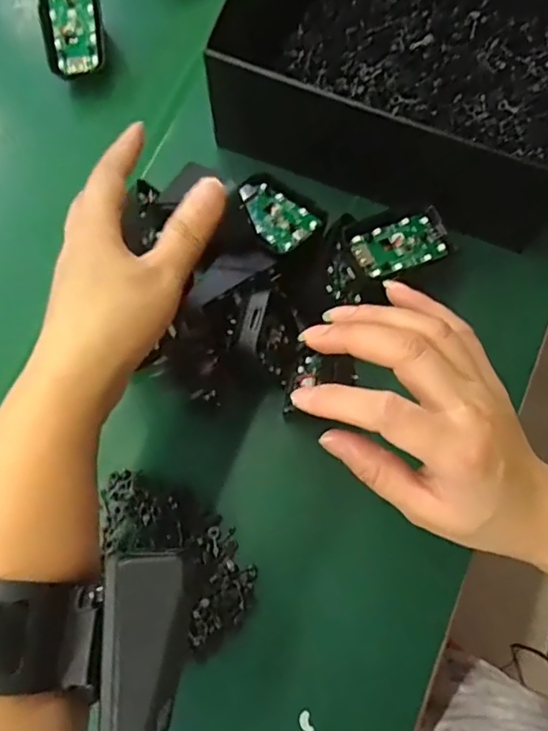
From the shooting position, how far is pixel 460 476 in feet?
0.816

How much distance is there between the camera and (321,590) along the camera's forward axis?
0.353m

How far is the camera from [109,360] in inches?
9.35

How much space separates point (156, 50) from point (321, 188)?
18.0 centimetres

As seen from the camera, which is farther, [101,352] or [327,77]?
[327,77]

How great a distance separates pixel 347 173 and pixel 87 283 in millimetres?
258

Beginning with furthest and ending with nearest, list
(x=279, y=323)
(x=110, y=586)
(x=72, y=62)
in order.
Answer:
(x=72, y=62) → (x=279, y=323) → (x=110, y=586)

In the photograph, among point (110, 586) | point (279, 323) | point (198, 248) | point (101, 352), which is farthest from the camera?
point (279, 323)

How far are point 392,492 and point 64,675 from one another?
15.5cm

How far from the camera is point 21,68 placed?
43.8cm

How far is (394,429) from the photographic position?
24.6 cm

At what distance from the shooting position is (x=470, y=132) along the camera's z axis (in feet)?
1.262

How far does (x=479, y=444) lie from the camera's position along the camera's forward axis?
0.812ft

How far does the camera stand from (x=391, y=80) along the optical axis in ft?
1.276

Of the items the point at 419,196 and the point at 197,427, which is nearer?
the point at 197,427

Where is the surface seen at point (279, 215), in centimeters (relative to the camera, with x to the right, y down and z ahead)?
(0.4, -9.6, 36.9)

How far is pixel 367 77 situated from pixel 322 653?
0.371 m

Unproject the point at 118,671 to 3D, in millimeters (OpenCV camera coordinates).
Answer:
(-56, 110, 208)

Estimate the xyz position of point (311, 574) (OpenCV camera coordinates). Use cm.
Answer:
(2.3, 12.9, 35.5)

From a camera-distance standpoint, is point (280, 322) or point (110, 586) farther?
point (280, 322)

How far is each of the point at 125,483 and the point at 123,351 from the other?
0.457ft

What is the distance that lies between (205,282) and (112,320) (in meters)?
0.121

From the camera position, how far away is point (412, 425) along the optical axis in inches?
9.64
